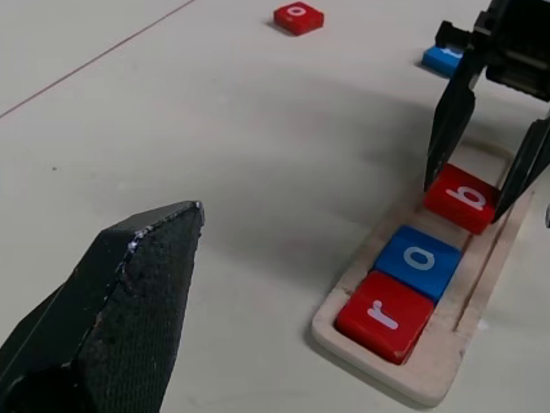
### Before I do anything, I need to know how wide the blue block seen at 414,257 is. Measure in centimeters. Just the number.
3.1

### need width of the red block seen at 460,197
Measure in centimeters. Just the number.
3.1

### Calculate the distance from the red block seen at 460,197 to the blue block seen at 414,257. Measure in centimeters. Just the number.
3.6

